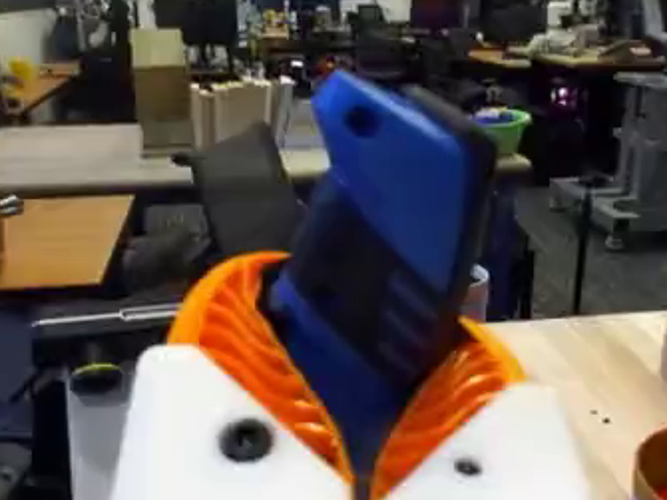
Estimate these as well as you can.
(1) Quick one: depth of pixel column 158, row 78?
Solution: around 234 cm
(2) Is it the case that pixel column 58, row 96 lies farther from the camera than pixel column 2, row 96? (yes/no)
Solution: yes
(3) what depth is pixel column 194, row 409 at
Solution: around 14 cm
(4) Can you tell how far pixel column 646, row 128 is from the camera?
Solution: around 381 cm
